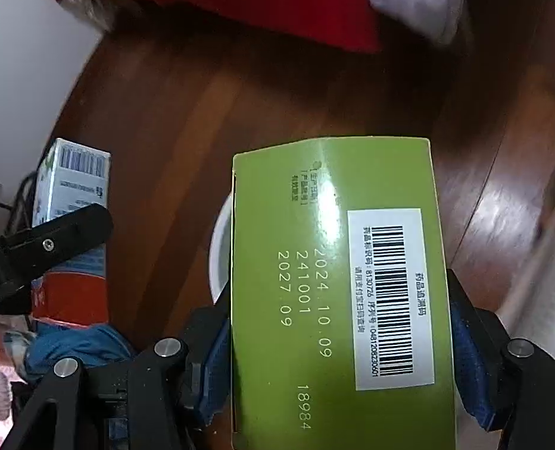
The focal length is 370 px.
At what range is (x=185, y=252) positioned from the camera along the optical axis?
84.8 centimetres

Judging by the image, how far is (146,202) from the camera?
97.5 cm

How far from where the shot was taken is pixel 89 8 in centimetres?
120.4

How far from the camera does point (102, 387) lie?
0.242ft

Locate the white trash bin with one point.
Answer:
(221, 248)

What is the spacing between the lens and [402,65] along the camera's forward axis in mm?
637

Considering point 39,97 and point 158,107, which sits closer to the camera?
point 158,107

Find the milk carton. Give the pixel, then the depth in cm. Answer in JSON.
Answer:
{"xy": [72, 194], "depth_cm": 15.5}

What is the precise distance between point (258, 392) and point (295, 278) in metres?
0.033

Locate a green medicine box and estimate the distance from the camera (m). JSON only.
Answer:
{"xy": [334, 289], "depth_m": 0.090}

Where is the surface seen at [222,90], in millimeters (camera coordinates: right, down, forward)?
(-151, -340, 899)

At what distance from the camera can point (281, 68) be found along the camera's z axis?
807mm

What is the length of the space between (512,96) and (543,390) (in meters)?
0.625

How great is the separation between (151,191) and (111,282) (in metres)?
0.300

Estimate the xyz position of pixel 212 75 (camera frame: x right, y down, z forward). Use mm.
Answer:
(-191, -403, 941)

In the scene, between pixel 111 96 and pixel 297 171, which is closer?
pixel 297 171

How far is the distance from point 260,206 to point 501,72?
2.088 ft

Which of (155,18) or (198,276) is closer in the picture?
(198,276)

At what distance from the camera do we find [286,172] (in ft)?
0.336

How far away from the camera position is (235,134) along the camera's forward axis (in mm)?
838
